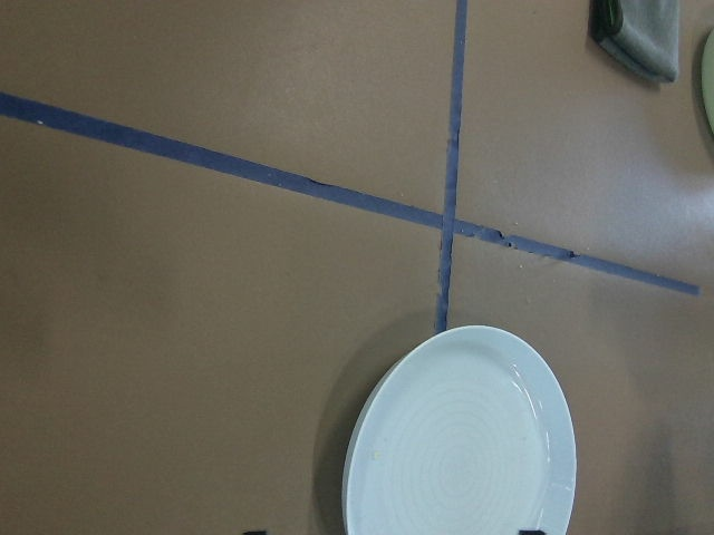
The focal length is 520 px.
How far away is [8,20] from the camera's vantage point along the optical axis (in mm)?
225

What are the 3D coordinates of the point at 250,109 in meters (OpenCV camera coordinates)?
(-0.058, -0.087, 0.281)

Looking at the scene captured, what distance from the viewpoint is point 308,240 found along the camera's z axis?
29.3 cm

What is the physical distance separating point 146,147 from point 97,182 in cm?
2.9

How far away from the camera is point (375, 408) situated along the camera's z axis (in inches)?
11.80

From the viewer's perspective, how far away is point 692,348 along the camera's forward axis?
495 mm

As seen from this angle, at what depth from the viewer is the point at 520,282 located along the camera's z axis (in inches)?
14.96

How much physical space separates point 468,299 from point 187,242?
0.616 feet

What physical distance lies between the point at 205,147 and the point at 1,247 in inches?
4.02

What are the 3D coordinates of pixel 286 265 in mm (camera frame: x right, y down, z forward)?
(-39, -3, 285)

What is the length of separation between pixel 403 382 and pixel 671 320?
31.2cm

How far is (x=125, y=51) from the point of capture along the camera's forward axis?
9.83 inches

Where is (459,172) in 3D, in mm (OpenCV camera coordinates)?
(70, -68, 356)

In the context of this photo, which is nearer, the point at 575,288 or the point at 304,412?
the point at 304,412

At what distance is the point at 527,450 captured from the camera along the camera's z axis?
0.37 m

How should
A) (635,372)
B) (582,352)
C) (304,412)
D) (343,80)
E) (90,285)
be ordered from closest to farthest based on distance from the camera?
(90,285), (304,412), (343,80), (582,352), (635,372)

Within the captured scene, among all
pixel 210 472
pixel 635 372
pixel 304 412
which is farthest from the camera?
pixel 635 372

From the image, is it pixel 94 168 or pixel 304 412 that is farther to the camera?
pixel 304 412

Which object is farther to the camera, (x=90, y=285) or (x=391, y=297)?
(x=391, y=297)

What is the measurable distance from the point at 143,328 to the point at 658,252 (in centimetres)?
44.6

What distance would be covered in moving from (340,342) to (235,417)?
0.232 ft

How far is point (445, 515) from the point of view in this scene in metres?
0.33

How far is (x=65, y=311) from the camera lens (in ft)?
0.75
